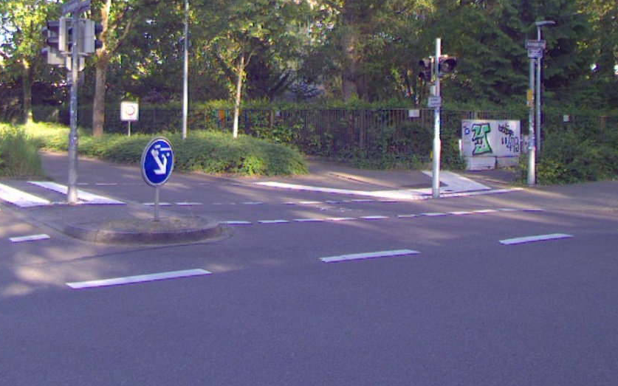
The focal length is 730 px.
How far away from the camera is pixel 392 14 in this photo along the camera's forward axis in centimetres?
2907

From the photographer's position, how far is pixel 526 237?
1033 cm

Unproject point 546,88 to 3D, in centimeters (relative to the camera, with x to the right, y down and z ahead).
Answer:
(845, -367, 2736)

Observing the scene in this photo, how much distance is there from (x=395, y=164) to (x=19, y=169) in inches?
440

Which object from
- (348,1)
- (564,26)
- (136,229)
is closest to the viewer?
(136,229)

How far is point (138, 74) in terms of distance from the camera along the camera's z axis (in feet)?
151

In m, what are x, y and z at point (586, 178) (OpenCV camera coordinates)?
(6.70, -0.39, 18.98)

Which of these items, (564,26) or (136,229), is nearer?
(136,229)

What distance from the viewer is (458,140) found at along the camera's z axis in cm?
2309

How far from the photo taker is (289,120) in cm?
2628

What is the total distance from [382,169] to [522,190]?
15.0 feet

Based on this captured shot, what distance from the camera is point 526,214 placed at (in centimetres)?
1277

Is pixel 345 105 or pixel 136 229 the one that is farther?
pixel 345 105

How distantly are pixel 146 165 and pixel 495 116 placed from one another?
16077 mm

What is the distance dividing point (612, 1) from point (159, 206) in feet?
153

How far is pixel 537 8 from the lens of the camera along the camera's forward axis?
29.0m

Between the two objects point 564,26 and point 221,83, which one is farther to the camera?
point 221,83

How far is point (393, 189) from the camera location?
17.1m

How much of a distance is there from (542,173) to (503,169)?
176 centimetres

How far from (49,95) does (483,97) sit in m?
39.3

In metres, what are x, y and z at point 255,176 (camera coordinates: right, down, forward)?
(-1.42, -0.41, 18.83)

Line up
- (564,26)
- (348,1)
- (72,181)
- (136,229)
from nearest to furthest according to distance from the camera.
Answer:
(136,229) < (72,181) < (348,1) < (564,26)

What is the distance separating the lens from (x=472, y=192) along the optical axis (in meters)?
17.0
